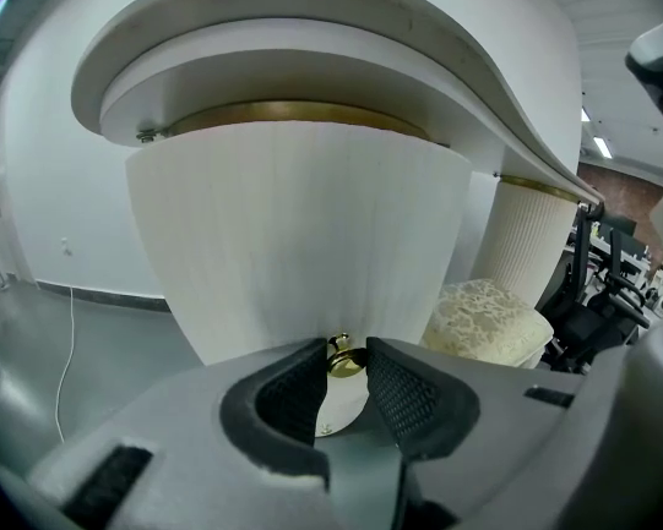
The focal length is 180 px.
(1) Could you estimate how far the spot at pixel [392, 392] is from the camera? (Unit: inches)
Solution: 3.4
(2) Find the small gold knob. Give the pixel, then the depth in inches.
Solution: [343, 359], 4.2 inches
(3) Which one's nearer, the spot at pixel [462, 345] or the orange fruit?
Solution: not found
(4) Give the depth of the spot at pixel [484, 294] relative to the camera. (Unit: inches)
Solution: 15.3
